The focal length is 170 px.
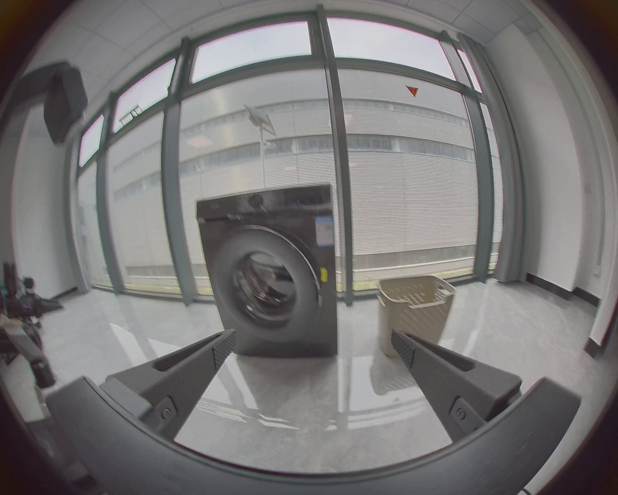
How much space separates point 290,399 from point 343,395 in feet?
0.738

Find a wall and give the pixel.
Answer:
(560, 193)

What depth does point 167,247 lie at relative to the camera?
1.348 metres

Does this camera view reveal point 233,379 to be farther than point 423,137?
No

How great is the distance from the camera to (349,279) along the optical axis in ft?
3.985

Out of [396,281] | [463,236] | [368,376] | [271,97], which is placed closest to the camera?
[368,376]

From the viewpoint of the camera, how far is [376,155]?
3.664 feet

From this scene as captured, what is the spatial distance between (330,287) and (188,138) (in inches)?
66.98

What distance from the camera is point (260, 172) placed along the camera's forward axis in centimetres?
120.1

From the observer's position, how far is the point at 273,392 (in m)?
0.585

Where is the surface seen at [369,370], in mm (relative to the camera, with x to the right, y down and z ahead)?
(280, 581, 660)

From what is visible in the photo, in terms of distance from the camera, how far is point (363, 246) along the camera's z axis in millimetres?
1275

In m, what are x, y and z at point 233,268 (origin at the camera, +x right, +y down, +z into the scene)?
(-0.330, 0.088, 0.682)

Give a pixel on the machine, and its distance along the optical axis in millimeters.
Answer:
(267, 270), 718 millimeters

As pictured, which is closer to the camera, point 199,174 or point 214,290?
point 214,290

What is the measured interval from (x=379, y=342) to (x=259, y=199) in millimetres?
939

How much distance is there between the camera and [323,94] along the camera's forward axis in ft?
3.432

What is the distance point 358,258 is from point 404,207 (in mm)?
555

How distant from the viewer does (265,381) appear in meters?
0.643
